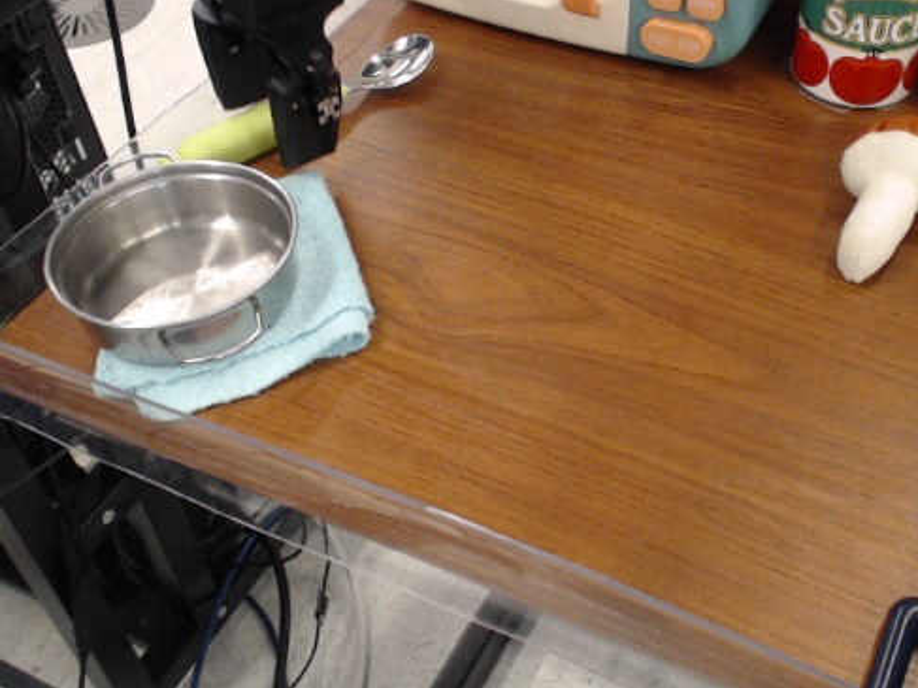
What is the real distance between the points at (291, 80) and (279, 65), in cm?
1.7
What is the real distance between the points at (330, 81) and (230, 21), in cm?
4.9
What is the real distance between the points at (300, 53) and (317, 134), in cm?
5.2
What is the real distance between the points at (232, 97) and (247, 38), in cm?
4.7
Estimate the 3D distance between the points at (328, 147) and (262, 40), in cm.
6.4
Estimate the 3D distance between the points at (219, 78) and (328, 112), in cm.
8.1
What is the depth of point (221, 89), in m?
0.544
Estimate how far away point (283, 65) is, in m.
0.503
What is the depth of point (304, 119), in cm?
50.0
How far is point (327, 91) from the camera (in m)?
0.488
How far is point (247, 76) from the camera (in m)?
0.550
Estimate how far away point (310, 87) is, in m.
0.491
